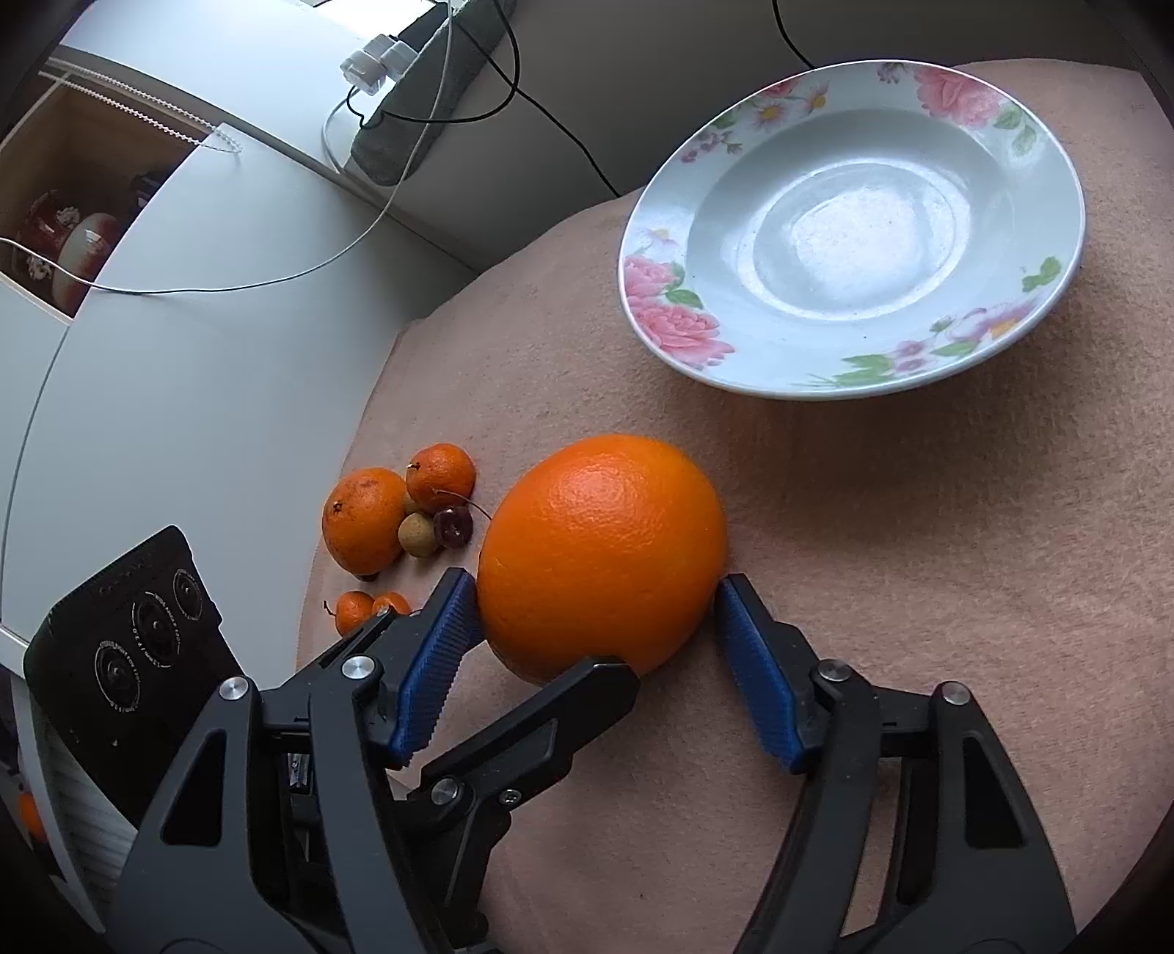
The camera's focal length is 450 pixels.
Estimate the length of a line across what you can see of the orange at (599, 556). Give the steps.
Physical size ≈ 6.3 cm
Endpoints: (479, 565), (725, 547)
Size in the image = sqrt((725 - 479)^2 + (565 - 547)^2) = 247 px
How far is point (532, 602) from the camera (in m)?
0.102
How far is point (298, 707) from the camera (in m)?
0.063
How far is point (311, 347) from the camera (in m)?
0.414
